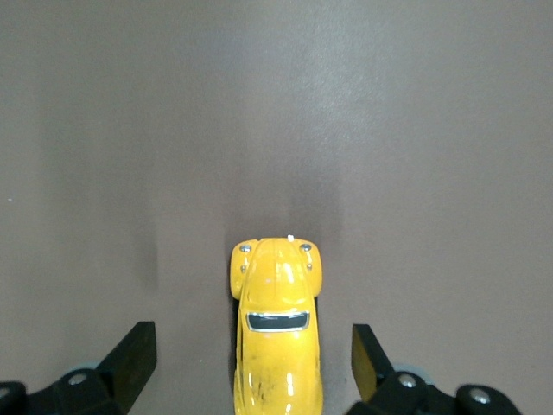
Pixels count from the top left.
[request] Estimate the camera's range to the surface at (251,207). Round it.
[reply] ~18 cm
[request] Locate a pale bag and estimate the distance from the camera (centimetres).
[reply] There isn't a pale bag in this view.
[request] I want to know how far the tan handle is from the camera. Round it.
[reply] The camera can't see the tan handle from here.
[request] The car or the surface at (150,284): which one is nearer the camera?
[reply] The car
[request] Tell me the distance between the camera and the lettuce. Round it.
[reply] I don't see the lettuce anywhere in the frame.
